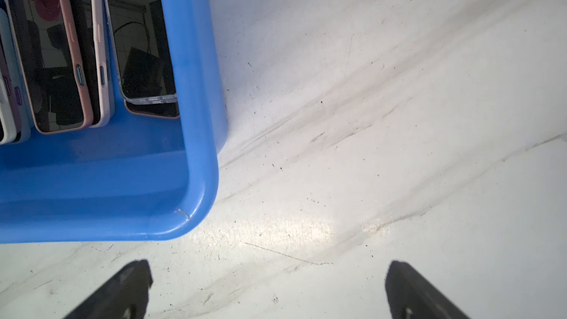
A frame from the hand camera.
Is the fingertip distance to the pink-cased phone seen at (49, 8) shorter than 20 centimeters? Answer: No.
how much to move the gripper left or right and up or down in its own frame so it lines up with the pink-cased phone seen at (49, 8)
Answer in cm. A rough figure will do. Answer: Left 23 centimeters and up 8 centimeters.
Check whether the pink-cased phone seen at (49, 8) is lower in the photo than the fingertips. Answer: No.
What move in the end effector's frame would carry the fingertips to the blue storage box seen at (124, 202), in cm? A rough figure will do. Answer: Left 11 centimeters, down 4 centimeters and forward 8 centimeters.
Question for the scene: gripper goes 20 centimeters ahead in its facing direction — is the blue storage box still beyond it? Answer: No.
